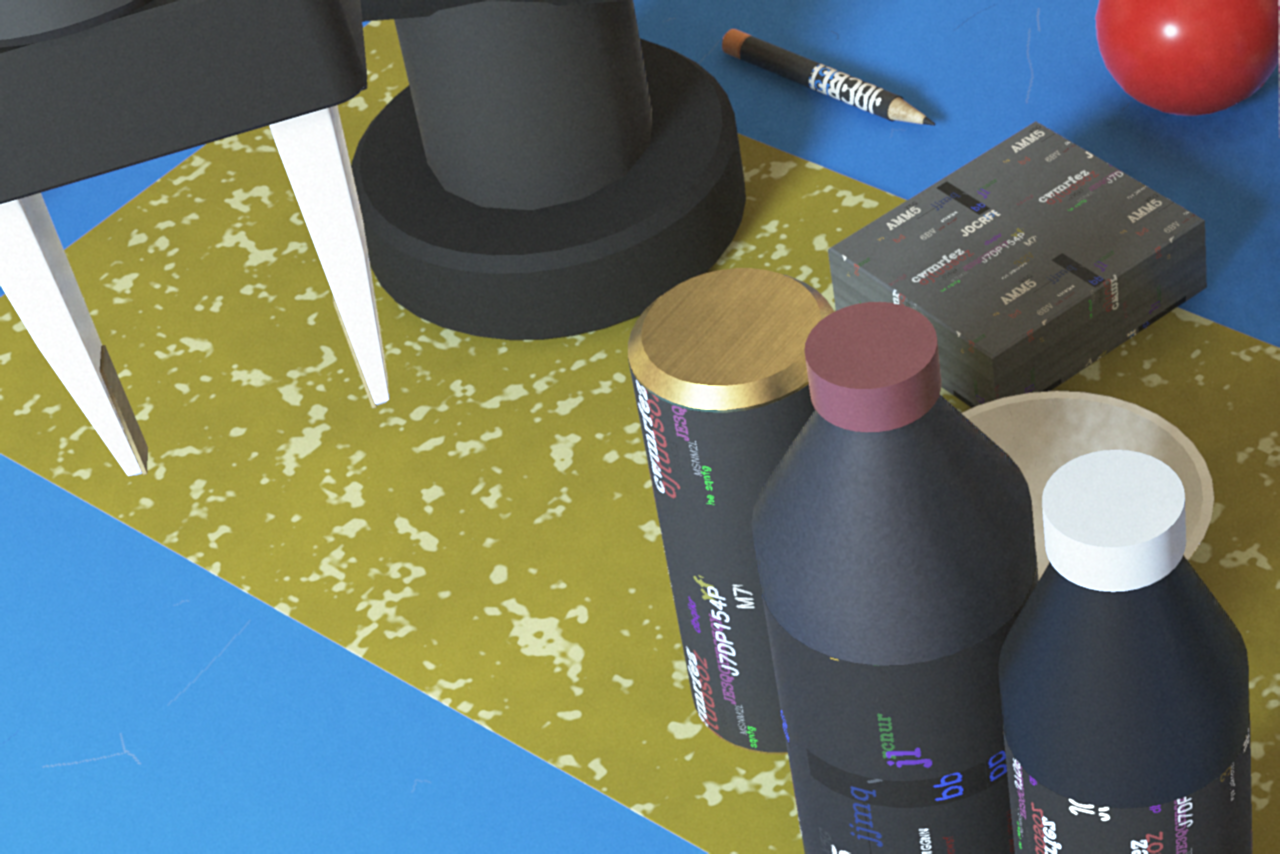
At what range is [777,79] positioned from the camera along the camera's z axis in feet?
3.58

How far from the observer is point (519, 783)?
0.87m

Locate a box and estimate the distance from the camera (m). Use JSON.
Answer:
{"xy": [1027, 264], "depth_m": 0.954}

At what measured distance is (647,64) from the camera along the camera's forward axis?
1.05 meters

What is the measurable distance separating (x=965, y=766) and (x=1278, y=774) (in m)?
0.11

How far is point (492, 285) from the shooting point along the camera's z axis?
0.99m

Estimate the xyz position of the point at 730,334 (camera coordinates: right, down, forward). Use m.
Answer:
(0.022, -0.023, 0.785)

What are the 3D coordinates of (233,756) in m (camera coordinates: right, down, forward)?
(-0.114, 0.093, 0.889)

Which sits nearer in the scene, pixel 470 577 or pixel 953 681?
pixel 953 681

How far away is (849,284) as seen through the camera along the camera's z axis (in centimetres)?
97.4

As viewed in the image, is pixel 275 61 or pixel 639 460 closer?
pixel 275 61

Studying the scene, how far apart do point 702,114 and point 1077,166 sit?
123mm

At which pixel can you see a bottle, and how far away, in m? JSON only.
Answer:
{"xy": [892, 597], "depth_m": 0.724}

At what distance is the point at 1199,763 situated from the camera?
0.69 meters

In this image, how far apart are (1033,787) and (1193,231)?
11.61 inches

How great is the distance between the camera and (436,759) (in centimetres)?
87.7

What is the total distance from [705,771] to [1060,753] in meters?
0.18

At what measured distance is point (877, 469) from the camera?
71.8cm
